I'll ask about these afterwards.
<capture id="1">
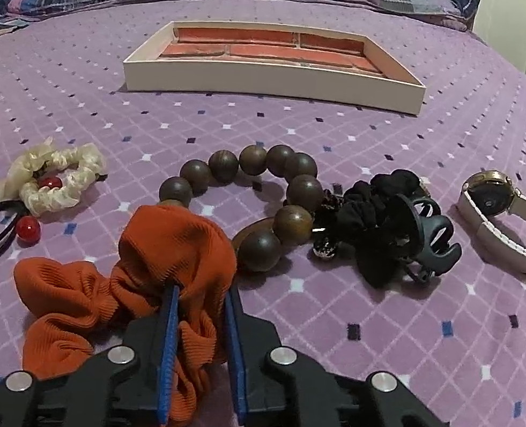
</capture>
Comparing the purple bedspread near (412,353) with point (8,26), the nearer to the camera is the purple bedspread near (412,353).
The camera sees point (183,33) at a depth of 0.488 m.
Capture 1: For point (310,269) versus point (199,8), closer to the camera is point (310,269).
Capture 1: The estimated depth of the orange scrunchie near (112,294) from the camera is 0.114 m.
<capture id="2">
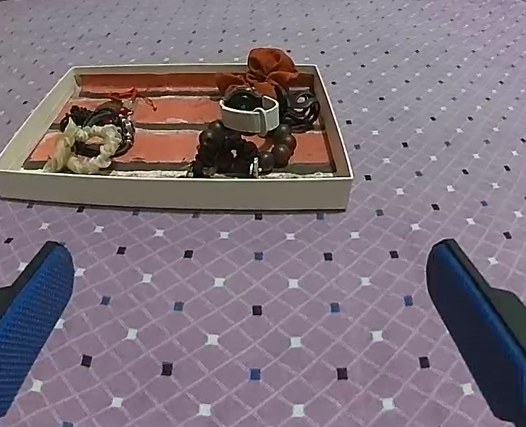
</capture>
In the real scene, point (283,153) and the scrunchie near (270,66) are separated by 0.145 m, point to point.
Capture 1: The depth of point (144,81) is 0.318 m.
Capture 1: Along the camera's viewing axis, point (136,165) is 0.223 m out.
